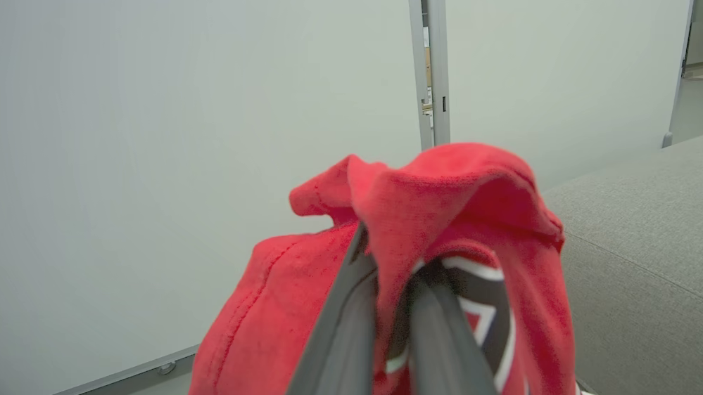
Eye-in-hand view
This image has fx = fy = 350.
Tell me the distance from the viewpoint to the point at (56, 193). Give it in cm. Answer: 58.8 cm
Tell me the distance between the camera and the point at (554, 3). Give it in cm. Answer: 78.2 cm
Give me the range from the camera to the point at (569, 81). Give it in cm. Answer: 87.5 cm
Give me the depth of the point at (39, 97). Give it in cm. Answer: 53.9 cm
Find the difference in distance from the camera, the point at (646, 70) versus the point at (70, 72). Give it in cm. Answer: 42.0 cm
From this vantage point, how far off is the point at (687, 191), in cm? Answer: 46.6 cm
